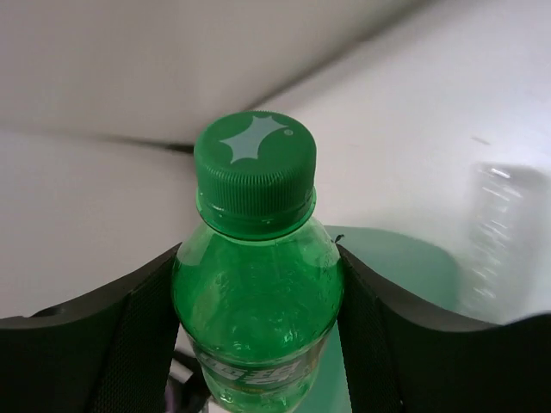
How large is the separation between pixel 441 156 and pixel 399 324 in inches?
18.00

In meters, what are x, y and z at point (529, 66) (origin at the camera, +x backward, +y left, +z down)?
(-0.388, -0.295, -0.169)

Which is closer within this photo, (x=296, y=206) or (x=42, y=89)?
(x=296, y=206)

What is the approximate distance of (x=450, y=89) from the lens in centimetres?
45.4

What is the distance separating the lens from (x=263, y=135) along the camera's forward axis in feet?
0.295

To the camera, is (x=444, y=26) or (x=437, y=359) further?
(x=444, y=26)

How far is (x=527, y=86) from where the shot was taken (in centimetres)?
39.0

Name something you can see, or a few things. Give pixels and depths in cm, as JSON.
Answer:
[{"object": "green bottle", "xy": [256, 284], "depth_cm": 9.6}, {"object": "bin", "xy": [405, 258], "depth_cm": 46.5}]

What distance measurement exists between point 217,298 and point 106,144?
94.9 centimetres

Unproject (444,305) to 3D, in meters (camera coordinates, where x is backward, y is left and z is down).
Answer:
(-0.459, -0.232, 0.128)

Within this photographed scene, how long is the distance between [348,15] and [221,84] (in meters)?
0.293

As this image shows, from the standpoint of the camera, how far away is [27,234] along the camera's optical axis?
765mm

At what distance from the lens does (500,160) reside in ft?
1.345

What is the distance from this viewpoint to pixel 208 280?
0.323ft

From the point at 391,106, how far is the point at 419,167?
10.9cm

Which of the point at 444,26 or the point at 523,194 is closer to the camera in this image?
the point at 523,194

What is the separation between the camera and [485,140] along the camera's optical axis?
42.2 centimetres

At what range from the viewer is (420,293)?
41.0 centimetres
